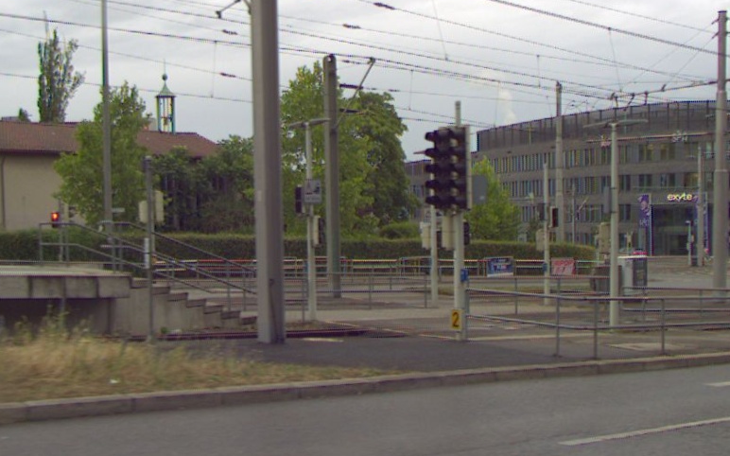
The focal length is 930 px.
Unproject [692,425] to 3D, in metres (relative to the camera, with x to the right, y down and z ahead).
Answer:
(3.08, 1.81, 9.20)

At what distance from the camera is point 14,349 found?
9.94 meters

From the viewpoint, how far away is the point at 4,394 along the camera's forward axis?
8.50 metres

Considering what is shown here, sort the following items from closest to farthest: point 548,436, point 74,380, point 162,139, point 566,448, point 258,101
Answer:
point 566,448 < point 548,436 < point 74,380 < point 258,101 < point 162,139

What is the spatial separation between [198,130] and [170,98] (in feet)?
10.2

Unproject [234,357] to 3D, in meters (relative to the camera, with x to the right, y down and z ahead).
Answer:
(-1.65, 1.54, 11.47)

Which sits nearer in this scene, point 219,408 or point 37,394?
point 37,394

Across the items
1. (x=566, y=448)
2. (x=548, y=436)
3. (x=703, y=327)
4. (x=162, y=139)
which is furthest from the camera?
(x=162, y=139)

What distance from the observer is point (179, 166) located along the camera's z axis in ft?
188

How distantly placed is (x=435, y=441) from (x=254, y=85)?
7.42 metres

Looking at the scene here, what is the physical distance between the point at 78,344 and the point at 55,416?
5.30 ft

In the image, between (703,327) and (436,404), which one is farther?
(703,327)

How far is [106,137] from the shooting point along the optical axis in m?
40.0

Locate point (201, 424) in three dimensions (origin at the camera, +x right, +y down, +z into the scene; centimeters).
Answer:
(-151, 173, 838)

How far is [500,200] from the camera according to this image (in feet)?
181

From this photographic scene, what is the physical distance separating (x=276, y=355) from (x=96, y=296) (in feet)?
20.0

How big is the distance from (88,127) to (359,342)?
2900 centimetres

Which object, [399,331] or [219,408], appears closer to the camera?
[219,408]

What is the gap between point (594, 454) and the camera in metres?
7.53

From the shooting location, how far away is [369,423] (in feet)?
28.4

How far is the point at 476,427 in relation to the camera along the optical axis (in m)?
8.53

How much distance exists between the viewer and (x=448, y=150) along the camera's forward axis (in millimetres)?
16409

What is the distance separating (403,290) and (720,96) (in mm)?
12570
